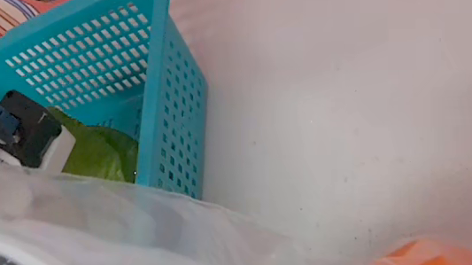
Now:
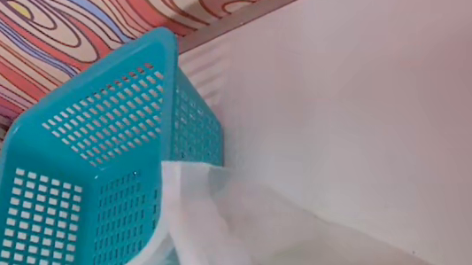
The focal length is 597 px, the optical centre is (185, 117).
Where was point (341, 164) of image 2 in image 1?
[303, 133]
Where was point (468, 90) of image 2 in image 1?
[440, 69]
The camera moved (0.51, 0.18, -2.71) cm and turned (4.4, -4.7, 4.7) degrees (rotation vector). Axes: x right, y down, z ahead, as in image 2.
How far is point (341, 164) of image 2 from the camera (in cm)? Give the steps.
Same point in image 1: (303, 133)
Lens distortion: small
Corrected for the turn = (303, 133) rotated by (-4.4, 4.7, -4.7) degrees = (358, 168)
Shift in x = 358 - 341 = 17 px
Pixels from centre = 358 - 185 = 173 px
Depth = (focal length * move right - pixels from centre * move ahead) / shift = (597 * 0.51 - 173 * (-2.71)) / 17 = (304.47 - (-468.83)) / 17 = 773.3 / 17 = 45.5 cm
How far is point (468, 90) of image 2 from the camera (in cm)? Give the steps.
Same point in image 1: (440, 69)
Lens distortion: small
Corrected for the turn = (440, 69) rotated by (-4.4, 4.7, -4.7) degrees = (496, 90)
Shift in x = 496 - 468 = 28 px
Pixels from centre = 496 - 185 = 311 px
Depth = (focal length * move right - pixels from centre * move ahead) / shift = (597 * 0.51 - 311 * (-2.71)) / 28 = (304.47 - (-842.81)) / 28 = 1147.28 / 28 = 41.0 cm
